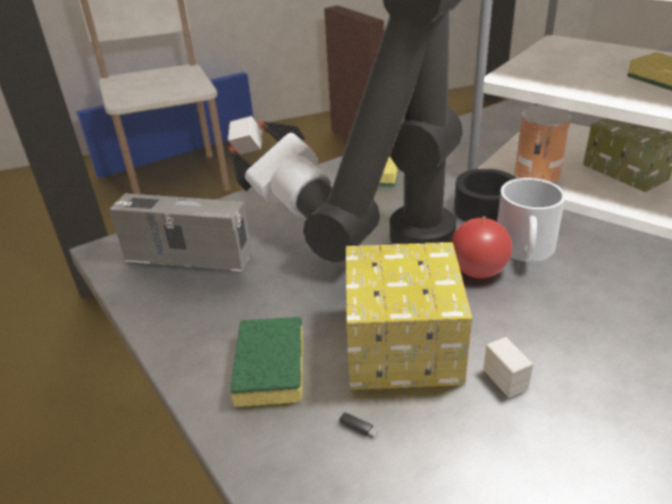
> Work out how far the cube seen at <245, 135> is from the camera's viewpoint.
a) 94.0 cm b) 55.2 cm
a
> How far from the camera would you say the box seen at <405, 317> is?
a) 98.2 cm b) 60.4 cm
b
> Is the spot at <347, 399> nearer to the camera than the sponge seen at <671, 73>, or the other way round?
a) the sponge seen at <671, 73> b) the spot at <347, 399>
b
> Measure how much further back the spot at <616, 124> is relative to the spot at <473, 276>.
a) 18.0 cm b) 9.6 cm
a
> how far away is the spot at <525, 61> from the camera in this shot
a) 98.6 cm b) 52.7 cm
a
